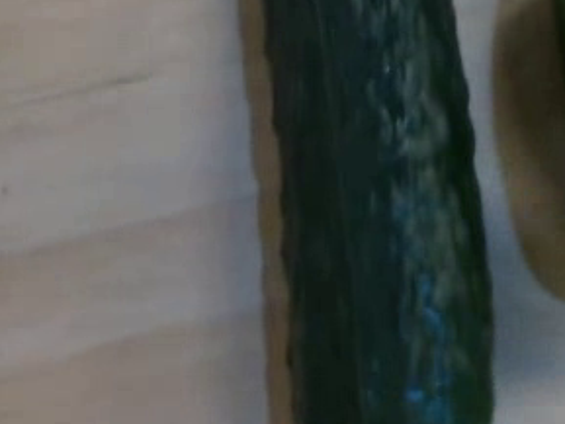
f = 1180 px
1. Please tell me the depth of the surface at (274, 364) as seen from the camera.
24.4 cm from the camera.
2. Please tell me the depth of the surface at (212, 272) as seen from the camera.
24.9 cm from the camera.
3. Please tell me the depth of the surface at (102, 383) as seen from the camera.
24.2 cm from the camera.
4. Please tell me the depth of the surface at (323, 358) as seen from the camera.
21.8 cm from the camera.
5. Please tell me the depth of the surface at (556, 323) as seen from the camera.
24.6 cm from the camera.
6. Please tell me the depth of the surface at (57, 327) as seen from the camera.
24.5 cm from the camera.
